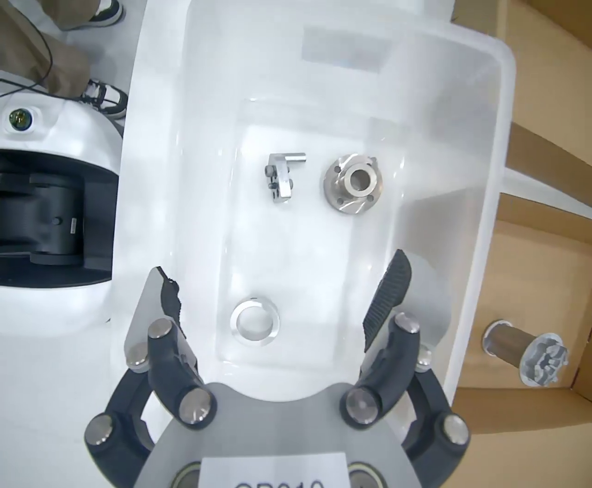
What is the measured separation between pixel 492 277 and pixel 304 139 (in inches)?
9.92

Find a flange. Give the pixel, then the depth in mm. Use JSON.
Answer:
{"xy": [352, 183], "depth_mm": 204}

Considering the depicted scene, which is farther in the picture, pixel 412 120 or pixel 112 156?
pixel 112 156

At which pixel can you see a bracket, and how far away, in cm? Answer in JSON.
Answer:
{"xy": [280, 176], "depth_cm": 19.9}

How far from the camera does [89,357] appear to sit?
0.705 meters

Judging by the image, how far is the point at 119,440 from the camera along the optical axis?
2.38 inches

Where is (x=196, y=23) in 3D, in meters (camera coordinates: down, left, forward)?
(-0.126, 0.053, 0.118)

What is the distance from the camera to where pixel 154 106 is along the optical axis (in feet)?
0.668

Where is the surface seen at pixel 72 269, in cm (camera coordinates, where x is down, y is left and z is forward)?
(6.2, 49.9, 49.3)

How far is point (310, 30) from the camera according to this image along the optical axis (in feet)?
0.421

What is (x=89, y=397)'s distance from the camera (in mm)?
715

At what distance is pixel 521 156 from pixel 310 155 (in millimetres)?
200

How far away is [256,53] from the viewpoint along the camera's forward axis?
153 mm

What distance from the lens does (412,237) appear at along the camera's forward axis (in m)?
0.214

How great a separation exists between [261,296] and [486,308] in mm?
247

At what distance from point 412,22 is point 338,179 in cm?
11.5

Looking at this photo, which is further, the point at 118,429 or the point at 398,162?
the point at 398,162

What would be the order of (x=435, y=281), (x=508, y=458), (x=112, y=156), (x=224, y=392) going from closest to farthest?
1. (x=224, y=392)
2. (x=435, y=281)
3. (x=508, y=458)
4. (x=112, y=156)

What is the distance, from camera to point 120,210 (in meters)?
0.212

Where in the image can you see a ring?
[254,320]

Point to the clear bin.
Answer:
[480, 222]
